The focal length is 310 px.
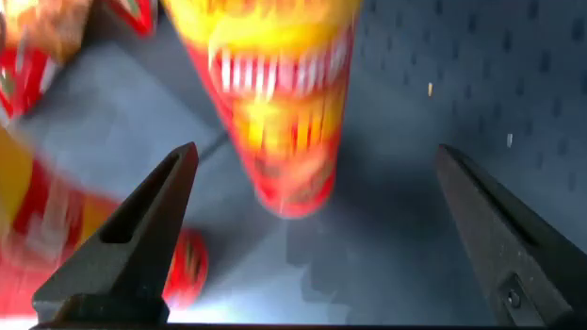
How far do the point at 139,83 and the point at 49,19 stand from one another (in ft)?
0.302

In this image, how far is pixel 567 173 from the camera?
0.241 meters

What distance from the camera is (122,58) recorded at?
329mm

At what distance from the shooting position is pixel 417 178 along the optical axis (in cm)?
25.5

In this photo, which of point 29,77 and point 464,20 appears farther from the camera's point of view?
point 29,77

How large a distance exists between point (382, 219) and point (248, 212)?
10.5 cm

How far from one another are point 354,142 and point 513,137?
12.6 cm

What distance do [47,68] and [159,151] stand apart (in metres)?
0.152

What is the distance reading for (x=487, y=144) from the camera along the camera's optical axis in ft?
0.878

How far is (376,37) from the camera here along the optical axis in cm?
27.6

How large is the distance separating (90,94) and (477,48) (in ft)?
1.135

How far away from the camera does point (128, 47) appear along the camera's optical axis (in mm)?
336

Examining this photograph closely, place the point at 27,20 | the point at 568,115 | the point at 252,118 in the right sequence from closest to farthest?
1. the point at 252,118
2. the point at 568,115
3. the point at 27,20

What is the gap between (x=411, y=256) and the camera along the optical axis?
0.230m

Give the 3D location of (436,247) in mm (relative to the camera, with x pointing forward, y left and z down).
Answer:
(232, -107, 62)

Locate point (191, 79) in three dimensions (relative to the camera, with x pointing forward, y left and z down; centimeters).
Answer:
(31.2, 10.2, -8.5)

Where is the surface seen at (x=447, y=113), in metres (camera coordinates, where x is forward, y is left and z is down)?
(0.278, -0.137, -0.046)

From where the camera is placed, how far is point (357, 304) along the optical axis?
0.218m

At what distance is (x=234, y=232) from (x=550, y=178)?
0.848ft

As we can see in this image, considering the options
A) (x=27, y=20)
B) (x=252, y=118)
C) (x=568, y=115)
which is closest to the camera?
(x=252, y=118)

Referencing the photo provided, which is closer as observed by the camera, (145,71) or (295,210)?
(295,210)

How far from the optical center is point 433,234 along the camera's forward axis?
23.6 cm
